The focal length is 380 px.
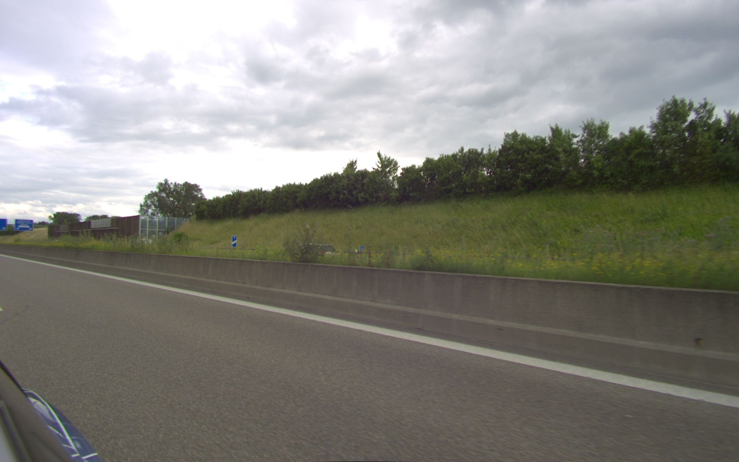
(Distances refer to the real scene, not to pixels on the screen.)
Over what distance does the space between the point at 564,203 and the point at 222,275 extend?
3269 centimetres

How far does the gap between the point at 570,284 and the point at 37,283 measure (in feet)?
51.9

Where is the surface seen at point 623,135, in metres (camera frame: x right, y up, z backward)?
(24.37, 8.61, -36.06)

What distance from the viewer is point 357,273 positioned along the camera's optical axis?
717 centimetres

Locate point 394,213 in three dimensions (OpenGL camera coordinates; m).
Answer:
(3.79, 1.89, -47.68)

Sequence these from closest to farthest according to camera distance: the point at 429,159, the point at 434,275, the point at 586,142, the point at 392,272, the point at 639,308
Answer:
the point at 639,308 < the point at 434,275 < the point at 392,272 < the point at 586,142 < the point at 429,159

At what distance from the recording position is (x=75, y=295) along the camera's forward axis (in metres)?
9.85

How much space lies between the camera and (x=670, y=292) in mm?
4179

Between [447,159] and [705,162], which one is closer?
[705,162]

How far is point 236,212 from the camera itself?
77129 mm

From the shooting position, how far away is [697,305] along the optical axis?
13.2 feet

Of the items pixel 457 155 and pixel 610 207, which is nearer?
pixel 610 207

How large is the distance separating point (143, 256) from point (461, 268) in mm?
12670

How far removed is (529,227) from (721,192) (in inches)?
517

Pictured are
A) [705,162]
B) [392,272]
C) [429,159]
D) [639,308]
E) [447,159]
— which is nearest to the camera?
[639,308]

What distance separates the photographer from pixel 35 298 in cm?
941

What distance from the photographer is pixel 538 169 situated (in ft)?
127

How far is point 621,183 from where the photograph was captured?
33701 mm

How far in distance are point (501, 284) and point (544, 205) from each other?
112 feet

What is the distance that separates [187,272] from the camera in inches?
462

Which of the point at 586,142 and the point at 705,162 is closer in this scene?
the point at 705,162

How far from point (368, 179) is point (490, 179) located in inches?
703

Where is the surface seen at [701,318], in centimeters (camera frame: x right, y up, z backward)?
(350, -90, -397)
